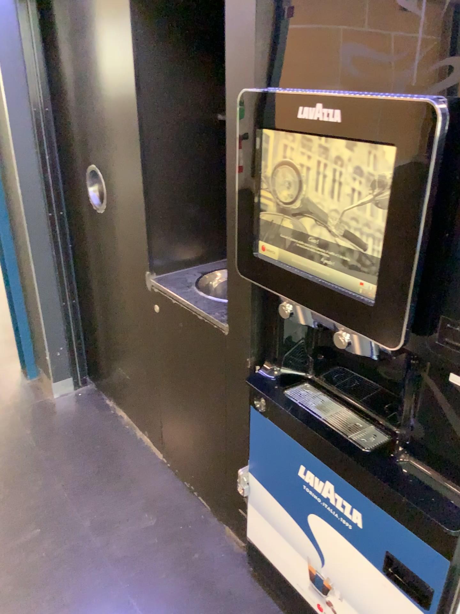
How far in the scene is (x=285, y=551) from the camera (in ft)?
4.91

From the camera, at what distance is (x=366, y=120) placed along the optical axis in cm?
83

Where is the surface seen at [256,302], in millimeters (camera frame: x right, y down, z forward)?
(79, 6, 1468)

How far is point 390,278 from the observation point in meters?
0.88

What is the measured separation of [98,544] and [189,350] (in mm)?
771

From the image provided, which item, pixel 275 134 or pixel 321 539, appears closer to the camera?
pixel 275 134

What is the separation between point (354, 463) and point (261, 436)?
1.34 ft

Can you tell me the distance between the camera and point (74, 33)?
192 cm

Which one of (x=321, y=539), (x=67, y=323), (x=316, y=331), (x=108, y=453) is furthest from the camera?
(x=67, y=323)

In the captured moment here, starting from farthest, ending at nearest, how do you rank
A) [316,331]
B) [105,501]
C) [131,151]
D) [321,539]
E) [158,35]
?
[105,501]
[131,151]
[158,35]
[321,539]
[316,331]

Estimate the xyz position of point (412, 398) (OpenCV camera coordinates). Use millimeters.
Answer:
(370, 197, 1031)

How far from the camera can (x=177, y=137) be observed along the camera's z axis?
1767mm

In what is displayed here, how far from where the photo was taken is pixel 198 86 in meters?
1.76

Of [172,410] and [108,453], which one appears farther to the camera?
[108,453]

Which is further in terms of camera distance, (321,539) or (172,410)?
(172,410)

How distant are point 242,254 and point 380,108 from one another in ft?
1.84

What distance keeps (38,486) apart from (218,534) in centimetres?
77

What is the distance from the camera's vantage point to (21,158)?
2.18 metres

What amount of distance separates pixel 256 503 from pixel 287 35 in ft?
4.26

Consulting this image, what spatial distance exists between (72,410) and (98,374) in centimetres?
23

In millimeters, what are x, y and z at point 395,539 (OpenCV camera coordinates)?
(360, 517, 1105)

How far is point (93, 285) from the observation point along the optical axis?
2.42 metres

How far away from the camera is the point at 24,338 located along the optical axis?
9.15 ft
